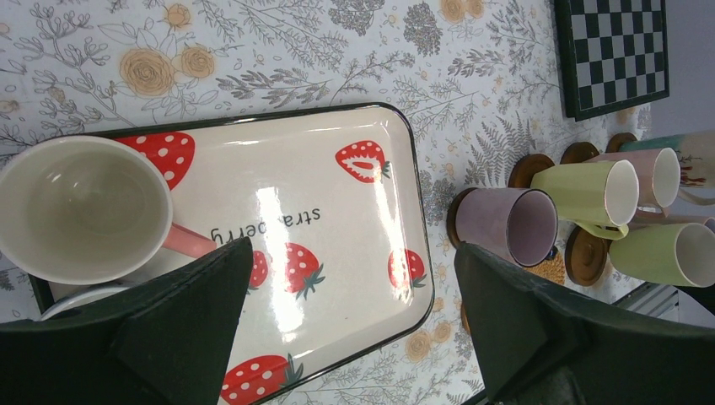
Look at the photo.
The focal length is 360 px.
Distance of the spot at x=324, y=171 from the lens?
38 centimetres.

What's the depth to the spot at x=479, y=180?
49 centimetres.

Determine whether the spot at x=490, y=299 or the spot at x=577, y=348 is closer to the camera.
The spot at x=577, y=348.

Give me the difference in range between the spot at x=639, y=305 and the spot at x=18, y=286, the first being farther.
47 centimetres.

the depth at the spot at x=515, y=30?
51 centimetres.

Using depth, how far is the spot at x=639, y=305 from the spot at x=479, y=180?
53 centimetres.

